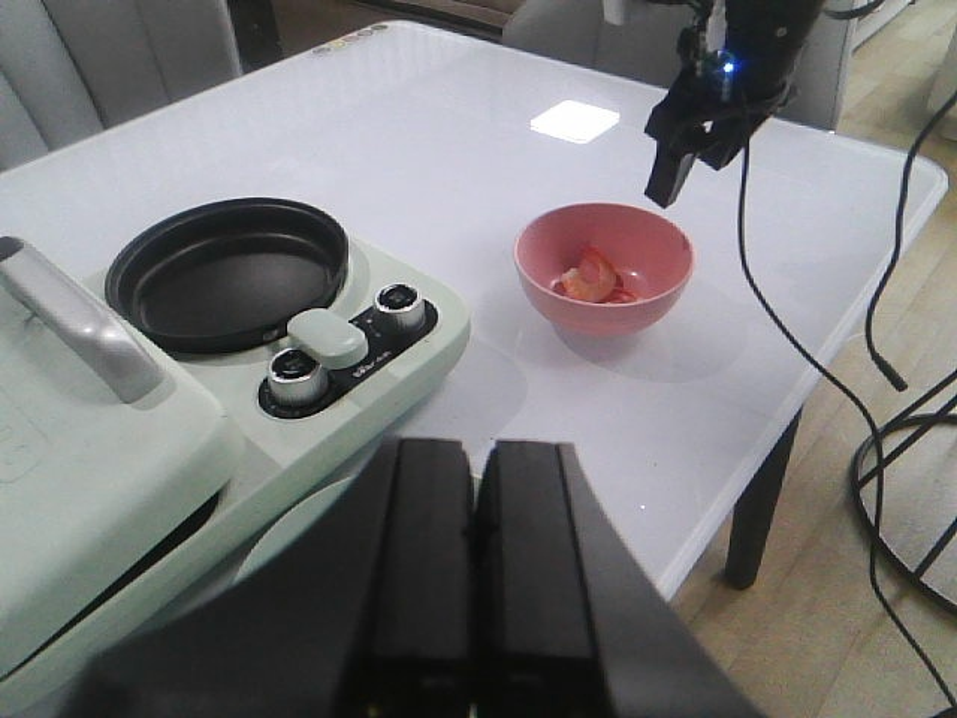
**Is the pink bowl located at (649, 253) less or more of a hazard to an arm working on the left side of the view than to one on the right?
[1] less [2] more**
1

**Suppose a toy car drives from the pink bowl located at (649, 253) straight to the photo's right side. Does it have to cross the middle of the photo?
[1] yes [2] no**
2

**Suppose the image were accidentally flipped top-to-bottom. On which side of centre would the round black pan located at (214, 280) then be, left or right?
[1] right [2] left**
2

